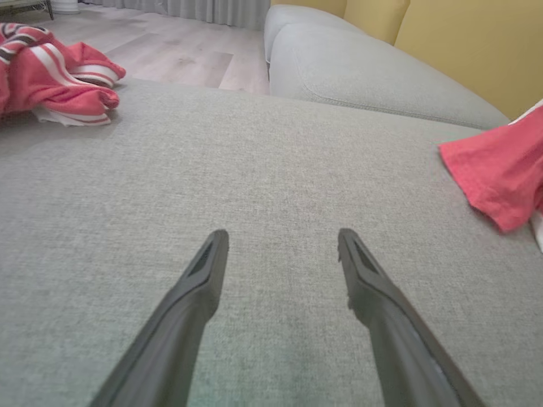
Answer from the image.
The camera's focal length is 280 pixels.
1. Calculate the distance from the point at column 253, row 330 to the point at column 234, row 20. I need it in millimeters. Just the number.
3709
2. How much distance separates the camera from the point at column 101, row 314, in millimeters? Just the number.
122
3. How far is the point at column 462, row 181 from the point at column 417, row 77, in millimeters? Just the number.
583
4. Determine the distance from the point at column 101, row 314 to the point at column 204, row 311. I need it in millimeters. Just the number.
74
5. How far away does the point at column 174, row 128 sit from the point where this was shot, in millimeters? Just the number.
249
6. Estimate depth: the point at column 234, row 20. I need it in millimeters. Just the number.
3152
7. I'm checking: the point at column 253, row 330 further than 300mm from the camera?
no
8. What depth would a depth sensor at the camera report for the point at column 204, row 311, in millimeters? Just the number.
78
